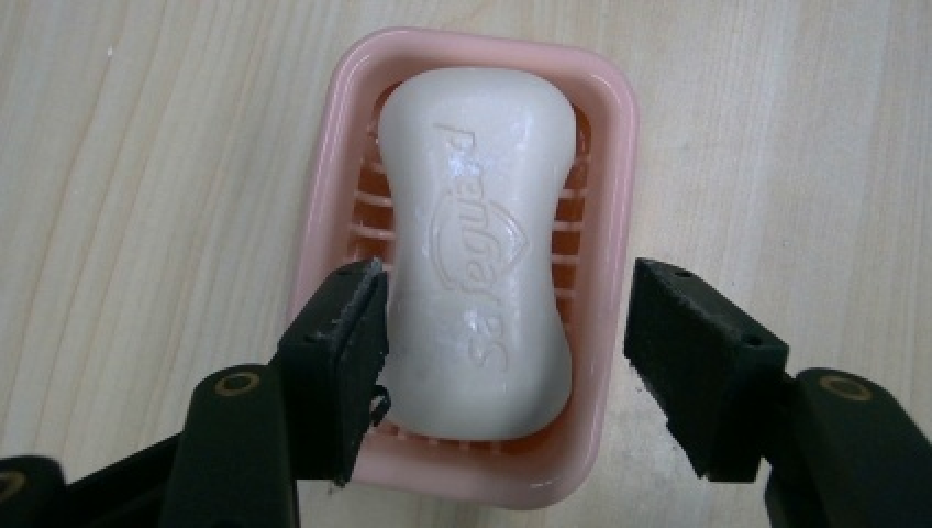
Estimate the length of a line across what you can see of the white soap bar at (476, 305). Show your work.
Actual size: about 8.9 cm
Edge pixels: (476, 69), (476, 438)
Size in pixels = 438 - 69 = 369 px
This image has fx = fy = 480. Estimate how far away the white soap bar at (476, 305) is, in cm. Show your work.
Distance = focal length * actual size / size in pixels = 480 * 8.9 / 369 = 11.6 cm
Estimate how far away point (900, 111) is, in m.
0.157
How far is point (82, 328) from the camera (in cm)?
16.3
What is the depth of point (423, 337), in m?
0.110
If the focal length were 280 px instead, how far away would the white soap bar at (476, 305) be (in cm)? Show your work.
Distance = focal length * actual size / size in pixels = 280 * 8.9 / 369 = 6.8 cm
